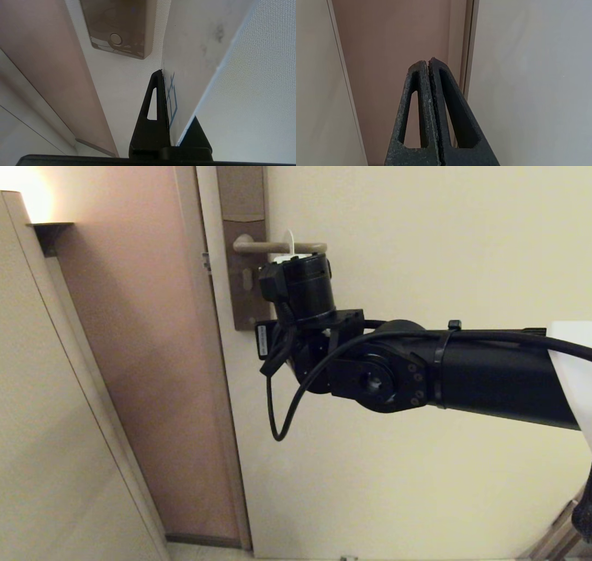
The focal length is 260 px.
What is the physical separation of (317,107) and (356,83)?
0.31 meters

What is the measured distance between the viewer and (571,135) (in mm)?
787

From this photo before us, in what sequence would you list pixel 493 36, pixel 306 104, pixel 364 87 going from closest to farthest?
1. pixel 306 104
2. pixel 493 36
3. pixel 364 87

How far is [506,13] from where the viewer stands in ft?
1.78

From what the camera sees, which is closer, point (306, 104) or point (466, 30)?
point (306, 104)

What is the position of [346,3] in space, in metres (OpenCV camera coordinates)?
(-0.222, -0.183, 0.563)

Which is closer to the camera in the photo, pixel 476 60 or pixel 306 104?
pixel 306 104

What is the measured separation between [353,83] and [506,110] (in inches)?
16.44

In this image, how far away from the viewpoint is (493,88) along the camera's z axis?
65.0cm

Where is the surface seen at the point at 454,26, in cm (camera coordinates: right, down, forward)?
(2.3, -13.2, 60.8)

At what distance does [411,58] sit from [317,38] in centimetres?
28.6

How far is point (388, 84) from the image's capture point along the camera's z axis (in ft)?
2.30

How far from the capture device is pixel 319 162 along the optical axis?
1.278ft

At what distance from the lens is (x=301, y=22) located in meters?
0.35

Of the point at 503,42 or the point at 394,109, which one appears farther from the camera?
the point at 394,109

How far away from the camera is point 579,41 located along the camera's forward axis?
0.60 m

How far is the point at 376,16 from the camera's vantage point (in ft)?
1.93

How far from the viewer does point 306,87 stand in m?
0.35

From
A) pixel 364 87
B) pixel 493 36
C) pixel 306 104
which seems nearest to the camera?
pixel 306 104

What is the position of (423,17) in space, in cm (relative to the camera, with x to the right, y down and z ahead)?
(-4.8, -15.4, 60.1)

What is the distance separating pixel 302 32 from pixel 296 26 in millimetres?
20

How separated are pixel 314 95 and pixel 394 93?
1.137ft

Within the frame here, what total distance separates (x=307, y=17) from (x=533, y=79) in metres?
0.52
